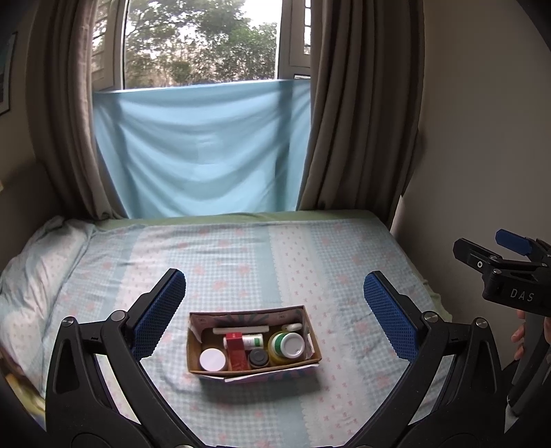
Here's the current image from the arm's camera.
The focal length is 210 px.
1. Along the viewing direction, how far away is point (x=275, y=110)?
roughly 100.6 centimetres
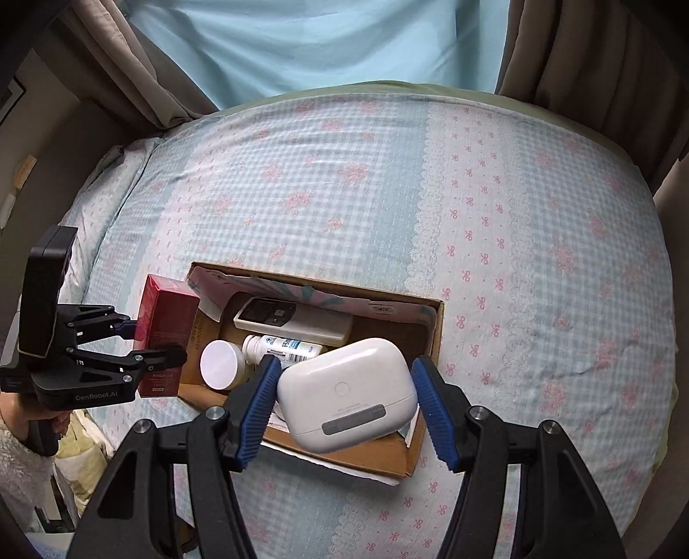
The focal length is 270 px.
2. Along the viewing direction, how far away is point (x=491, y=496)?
roughly 4.3 centimetres
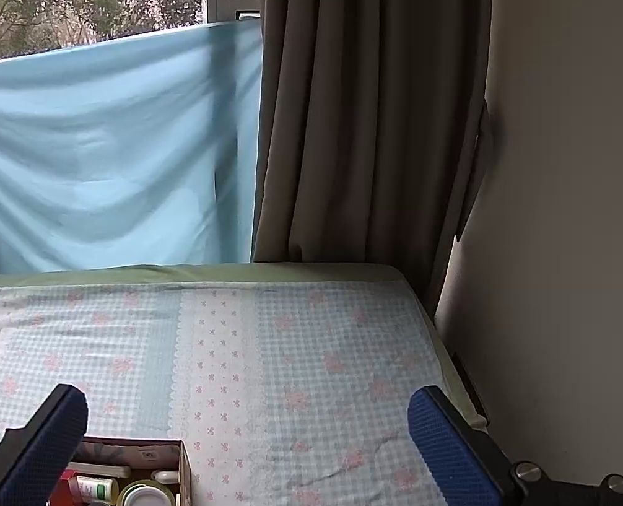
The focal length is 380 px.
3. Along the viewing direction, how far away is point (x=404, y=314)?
roughly 89.6 centimetres
